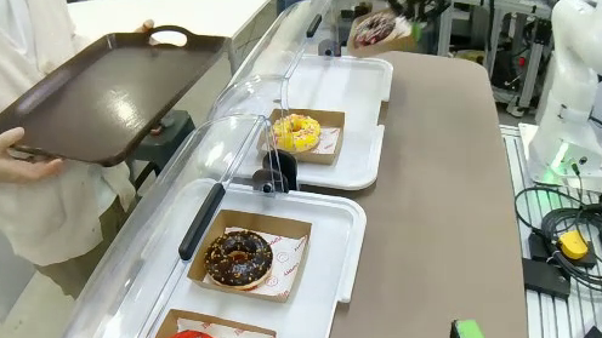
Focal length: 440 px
Any idea how wide the chocolate donut at column 238, row 259 is? [cm]
9.4 cm
How far off is the chocolate donut at column 238, row 259 from the cardboard box at column 282, row 227? [cm]
8.8 cm
